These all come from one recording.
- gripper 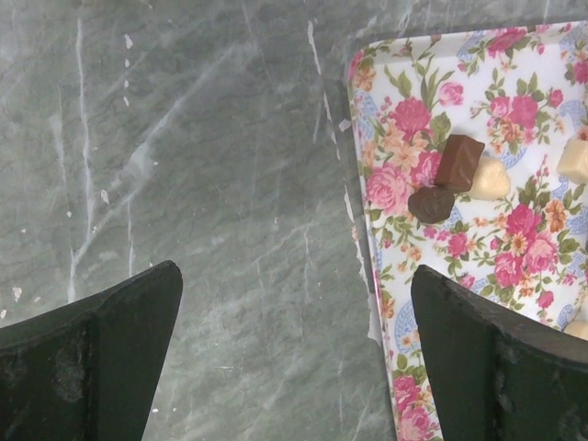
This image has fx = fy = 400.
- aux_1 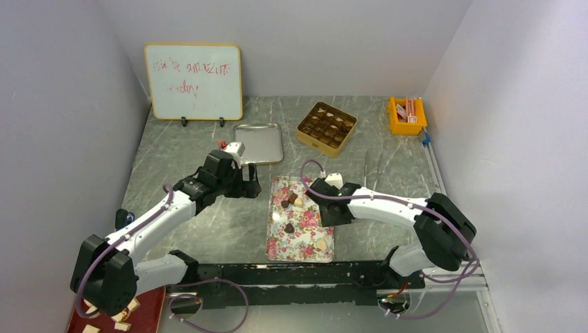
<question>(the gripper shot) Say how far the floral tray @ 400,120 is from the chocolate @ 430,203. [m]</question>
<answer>0.057</answer>
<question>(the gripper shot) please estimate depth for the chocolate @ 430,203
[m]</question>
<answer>0.252</answer>
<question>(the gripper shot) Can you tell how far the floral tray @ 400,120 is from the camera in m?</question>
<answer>0.256</answer>
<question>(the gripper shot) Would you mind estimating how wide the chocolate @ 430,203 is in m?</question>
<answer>0.029</answer>
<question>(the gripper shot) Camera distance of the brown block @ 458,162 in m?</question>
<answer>0.256</answer>
